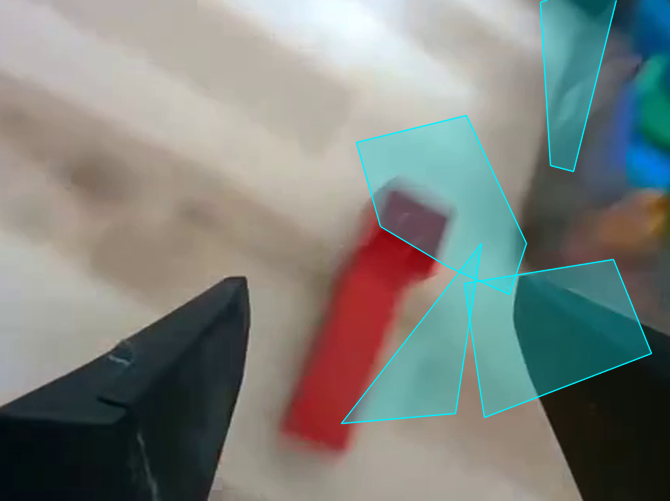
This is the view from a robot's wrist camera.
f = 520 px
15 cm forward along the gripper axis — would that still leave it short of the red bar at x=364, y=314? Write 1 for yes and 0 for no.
0
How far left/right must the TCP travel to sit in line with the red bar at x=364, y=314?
Probably 0.3 cm to the left.
